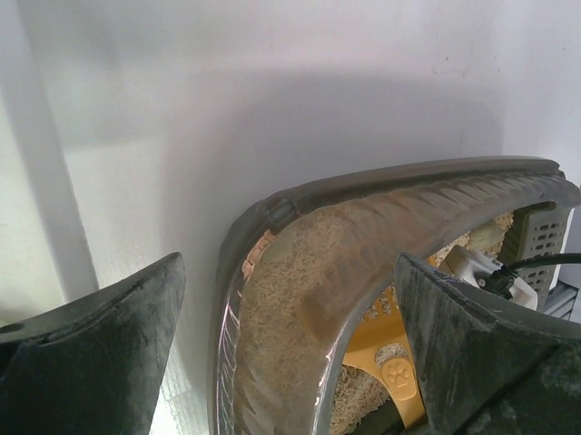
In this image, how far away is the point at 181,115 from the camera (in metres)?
0.19

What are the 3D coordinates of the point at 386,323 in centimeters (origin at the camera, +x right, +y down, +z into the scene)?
(6.6, 7.5, 24.9)

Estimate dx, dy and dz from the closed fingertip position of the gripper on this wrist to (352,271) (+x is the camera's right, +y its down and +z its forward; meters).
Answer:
(0.028, 0.004, 0.002)

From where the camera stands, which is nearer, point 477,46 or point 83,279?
point 83,279

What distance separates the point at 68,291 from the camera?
18.6 centimetres

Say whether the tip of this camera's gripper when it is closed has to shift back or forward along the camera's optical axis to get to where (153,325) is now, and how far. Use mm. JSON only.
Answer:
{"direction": "back", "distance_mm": 33}

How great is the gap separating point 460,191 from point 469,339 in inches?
5.94

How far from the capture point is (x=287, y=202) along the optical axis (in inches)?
6.82

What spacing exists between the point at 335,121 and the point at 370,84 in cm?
4.0

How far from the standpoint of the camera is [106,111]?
0.572 ft

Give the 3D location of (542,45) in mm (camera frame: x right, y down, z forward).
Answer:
(249, -173, 350)

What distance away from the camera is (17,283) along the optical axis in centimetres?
17.4

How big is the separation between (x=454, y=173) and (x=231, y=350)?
6.78 inches

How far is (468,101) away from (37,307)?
1.164 feet

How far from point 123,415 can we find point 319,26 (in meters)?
0.22

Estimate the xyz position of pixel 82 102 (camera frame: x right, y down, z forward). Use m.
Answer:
(-0.102, -0.056, 0.168)

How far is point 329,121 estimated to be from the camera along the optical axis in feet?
0.81

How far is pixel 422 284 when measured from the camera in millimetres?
117

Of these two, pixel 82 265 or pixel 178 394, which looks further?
pixel 178 394

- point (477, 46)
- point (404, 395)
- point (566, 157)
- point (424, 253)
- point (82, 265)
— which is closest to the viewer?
point (424, 253)

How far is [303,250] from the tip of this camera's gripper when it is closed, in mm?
17

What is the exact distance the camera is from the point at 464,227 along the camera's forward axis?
0.19 m

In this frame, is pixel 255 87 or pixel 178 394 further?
pixel 178 394

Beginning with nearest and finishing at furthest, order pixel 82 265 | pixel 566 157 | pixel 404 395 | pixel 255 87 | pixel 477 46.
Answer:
pixel 82 265 < pixel 255 87 < pixel 404 395 < pixel 477 46 < pixel 566 157

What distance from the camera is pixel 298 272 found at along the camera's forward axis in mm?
161

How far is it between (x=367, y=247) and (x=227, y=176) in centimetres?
10.2

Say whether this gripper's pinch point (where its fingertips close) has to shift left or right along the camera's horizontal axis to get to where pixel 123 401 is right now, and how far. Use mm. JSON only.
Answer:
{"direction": "left", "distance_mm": 44}
